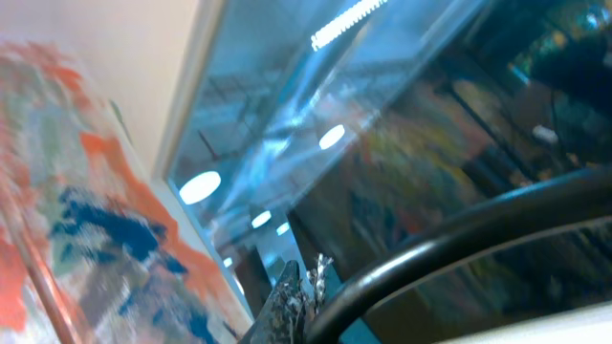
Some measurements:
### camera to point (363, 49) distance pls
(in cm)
102.3

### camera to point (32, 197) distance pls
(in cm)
86.2

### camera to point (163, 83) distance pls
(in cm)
85.6

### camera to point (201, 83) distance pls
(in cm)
87.7

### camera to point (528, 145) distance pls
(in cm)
154.9

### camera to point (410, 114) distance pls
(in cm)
169.3

